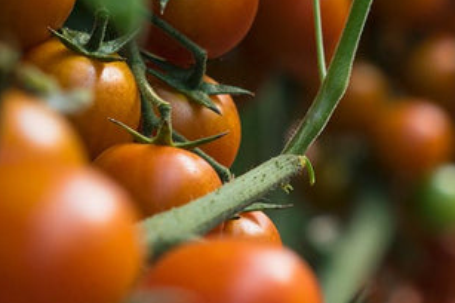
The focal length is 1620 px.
Checking: how far is the unripe green tomato at <446, 198> from the green plant stalk at <218, 204>? A rough figure will do.

Approx. 40 cm

Kindly provide the distance between the tomato at <33, 263> and the point at <439, 73>. A rough figure will do.

Approx. 48 cm

I'm trying to figure out if the point at <277, 24> or the tomato at <33, 263> is closer to the camera. Which?

The tomato at <33, 263>

The unripe green tomato at <446, 198> is how far from the camera? A rough figure will do.

Approx. 70 cm

Give the 3D distance separating the point at <40, 27> and the point at <430, 64>. A rough figure will do.

Approx. 39 cm

I'm trying to tell which is farther from the camera, the point at <439, 73> or the green plant stalk at <218, 204>.

The point at <439, 73>

Where along the depth axis is the point at <430, 64>, counting from the camera? A rough figure will do.

Approx. 72 cm

